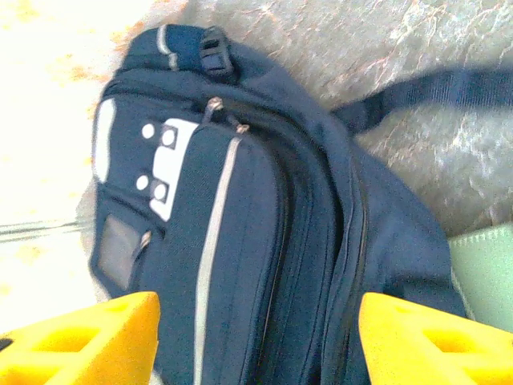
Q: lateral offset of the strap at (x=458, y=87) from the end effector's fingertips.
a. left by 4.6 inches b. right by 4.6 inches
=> b
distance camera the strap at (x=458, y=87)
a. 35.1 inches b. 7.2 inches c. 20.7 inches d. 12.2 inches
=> b
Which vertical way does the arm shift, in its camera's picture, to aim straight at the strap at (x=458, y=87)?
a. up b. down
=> a
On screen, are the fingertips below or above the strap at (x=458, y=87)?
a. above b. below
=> b
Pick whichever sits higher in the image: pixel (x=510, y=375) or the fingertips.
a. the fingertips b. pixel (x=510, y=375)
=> a
